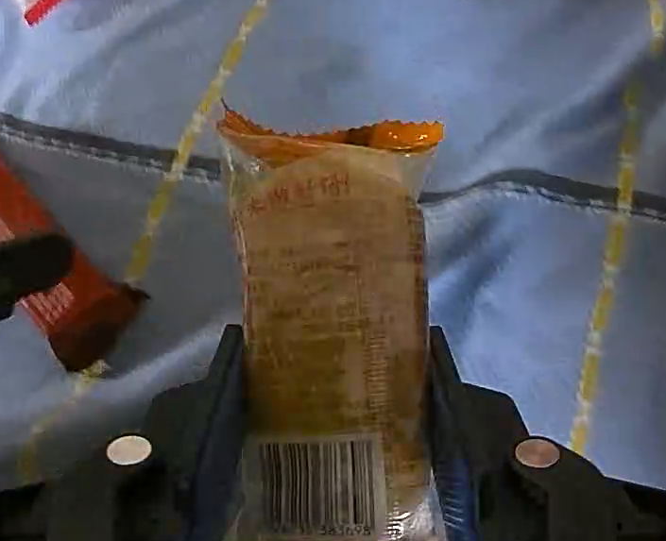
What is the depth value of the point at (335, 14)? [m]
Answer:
0.213 meters
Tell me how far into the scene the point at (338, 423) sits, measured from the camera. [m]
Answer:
0.107 meters
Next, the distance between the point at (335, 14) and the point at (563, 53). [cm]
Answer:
9.0 centimeters
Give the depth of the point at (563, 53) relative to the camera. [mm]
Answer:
197 millimeters
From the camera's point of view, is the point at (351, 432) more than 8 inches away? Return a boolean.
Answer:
false
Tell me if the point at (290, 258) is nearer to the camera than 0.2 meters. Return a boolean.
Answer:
true
